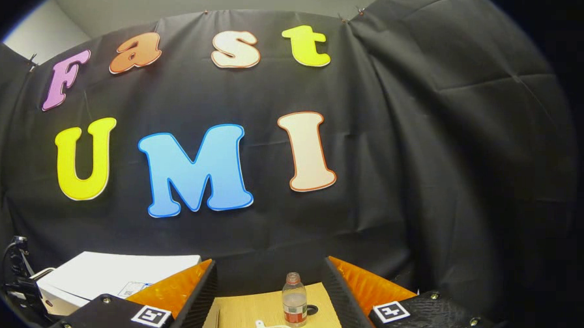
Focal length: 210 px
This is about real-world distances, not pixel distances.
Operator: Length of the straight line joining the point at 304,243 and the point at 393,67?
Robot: roughly 85.8 centimeters
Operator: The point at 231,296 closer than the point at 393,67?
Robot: yes
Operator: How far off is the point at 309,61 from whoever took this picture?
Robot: roughly 76.2 centimeters
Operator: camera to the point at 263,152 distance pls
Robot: roughly 67.9 centimeters
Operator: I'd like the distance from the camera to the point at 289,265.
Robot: roughly 64.5 centimeters
